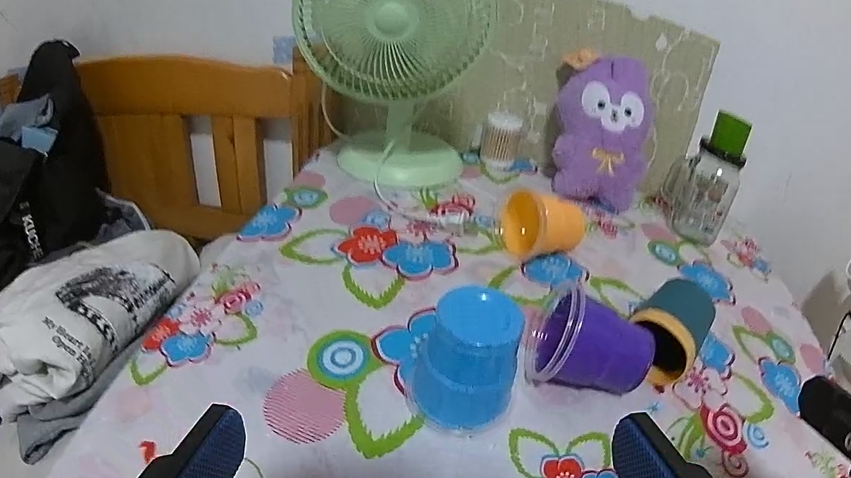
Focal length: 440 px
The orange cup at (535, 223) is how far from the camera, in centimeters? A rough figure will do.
It's 44 cm away.
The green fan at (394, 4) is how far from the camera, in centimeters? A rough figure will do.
It's 38 cm away.
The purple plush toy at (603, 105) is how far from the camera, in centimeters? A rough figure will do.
It's 53 cm away.
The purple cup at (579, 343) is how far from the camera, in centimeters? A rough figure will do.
It's 29 cm away.
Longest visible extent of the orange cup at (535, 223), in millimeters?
Estimated 90 mm.
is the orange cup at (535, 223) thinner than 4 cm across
No
